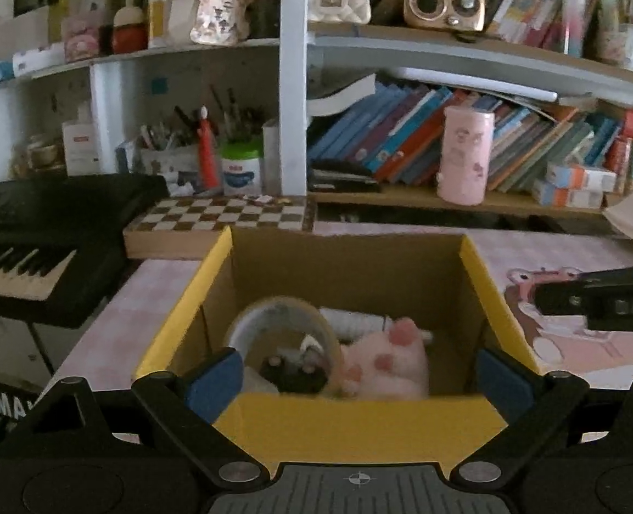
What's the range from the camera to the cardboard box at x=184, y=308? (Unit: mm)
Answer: About 280 mm
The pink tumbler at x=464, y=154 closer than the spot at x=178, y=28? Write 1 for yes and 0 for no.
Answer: 0
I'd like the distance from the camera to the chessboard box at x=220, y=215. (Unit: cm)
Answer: About 60.3 cm
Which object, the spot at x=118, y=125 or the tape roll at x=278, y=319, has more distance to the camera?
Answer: The spot at x=118, y=125
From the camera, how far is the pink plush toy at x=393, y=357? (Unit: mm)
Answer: About 297 mm
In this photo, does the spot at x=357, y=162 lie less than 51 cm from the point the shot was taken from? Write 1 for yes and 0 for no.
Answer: 0
